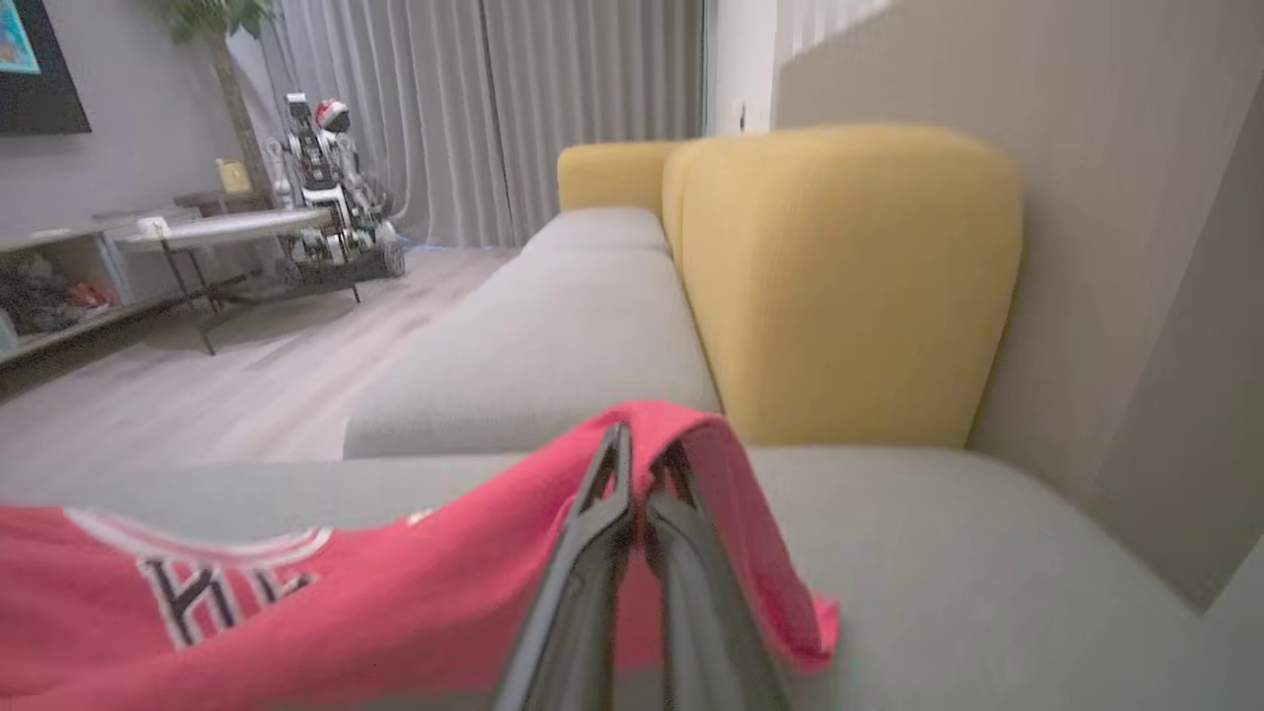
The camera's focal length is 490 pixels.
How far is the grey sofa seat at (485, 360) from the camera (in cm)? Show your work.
Real size ≈ 60.2 cm
Edges: (372, 384), (690, 317)
Size in pixels = √((690 - 372)² + (384 - 317)²) = 325 px
Distance from the camera = focal length · real size / size in pixels = 490 · 60.2 / 325 = 90.8 cm
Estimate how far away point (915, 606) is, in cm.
33.2
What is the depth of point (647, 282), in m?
1.197
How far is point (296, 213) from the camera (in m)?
2.181
